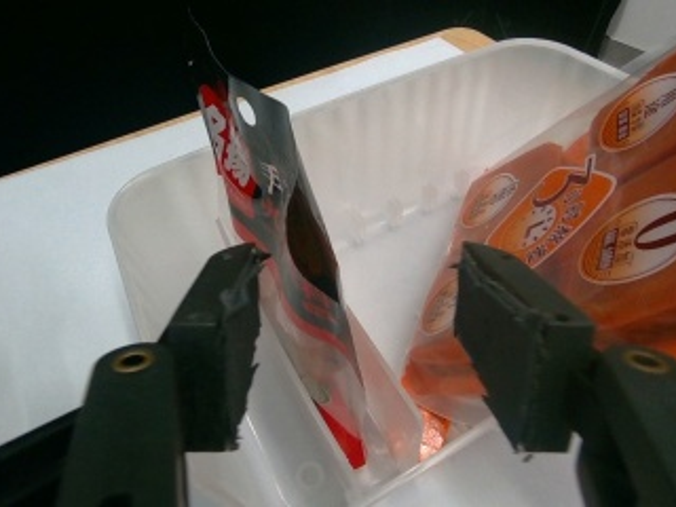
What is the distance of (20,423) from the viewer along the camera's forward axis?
21.6 centimetres

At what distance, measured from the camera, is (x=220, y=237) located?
0.727 ft

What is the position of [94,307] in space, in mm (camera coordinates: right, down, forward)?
(-140, 31, 258)

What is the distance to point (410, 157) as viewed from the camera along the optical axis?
261mm

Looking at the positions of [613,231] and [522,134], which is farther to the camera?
[522,134]

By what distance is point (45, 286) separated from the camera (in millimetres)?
270

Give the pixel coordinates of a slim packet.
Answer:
(279, 222)

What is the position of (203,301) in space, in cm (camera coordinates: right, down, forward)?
(-2.3, 0.8, 7.8)

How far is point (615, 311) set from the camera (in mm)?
133

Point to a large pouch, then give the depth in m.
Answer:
[634, 231], 0.142 m

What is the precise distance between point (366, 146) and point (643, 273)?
0.144m

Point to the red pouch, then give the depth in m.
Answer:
(294, 275), 0.132 m

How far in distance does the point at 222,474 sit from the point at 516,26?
1.395m

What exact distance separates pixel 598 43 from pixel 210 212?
1.790m

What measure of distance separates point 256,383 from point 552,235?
5.80 inches

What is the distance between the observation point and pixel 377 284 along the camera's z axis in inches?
10.17

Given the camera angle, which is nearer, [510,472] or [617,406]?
[617,406]

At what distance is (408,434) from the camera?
153 millimetres

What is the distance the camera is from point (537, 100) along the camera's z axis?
26.0cm

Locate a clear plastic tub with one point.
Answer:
(465, 138)
